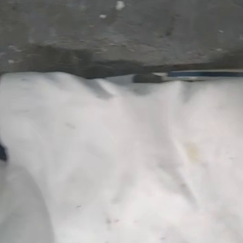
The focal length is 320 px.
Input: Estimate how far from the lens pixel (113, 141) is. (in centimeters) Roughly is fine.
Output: 23 cm
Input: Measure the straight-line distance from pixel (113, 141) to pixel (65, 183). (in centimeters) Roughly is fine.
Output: 6 cm
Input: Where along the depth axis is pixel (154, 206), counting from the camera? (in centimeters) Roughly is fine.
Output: 23 cm
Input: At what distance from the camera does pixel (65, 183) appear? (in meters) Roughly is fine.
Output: 0.26 m
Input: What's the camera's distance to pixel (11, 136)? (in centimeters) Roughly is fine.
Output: 28 cm
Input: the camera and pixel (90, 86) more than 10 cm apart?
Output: yes
